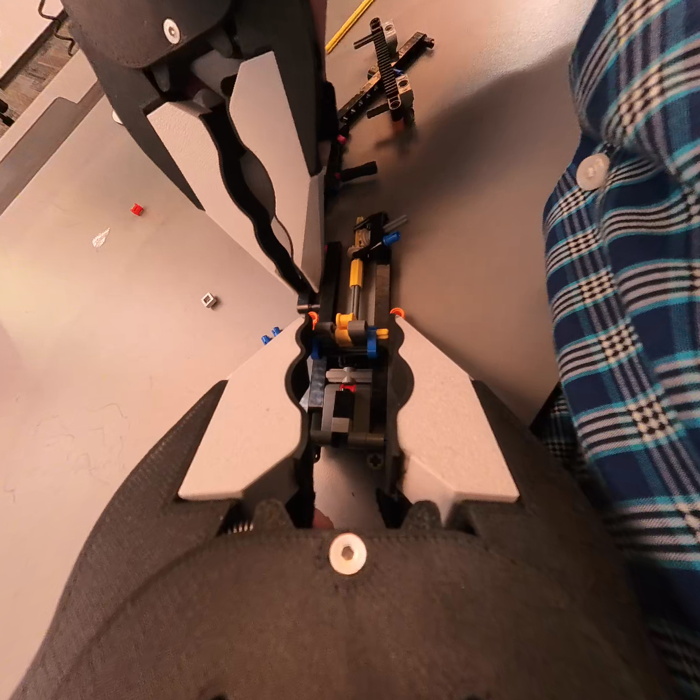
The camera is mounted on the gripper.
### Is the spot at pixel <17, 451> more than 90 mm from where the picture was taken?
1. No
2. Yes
2.

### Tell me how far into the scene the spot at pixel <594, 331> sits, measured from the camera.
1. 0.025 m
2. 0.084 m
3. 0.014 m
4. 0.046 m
2.

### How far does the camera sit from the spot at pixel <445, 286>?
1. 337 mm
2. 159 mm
2.

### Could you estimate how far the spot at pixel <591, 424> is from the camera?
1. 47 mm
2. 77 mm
2.

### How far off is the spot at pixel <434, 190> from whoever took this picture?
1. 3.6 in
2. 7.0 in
2.

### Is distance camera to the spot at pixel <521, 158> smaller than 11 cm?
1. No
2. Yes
1.

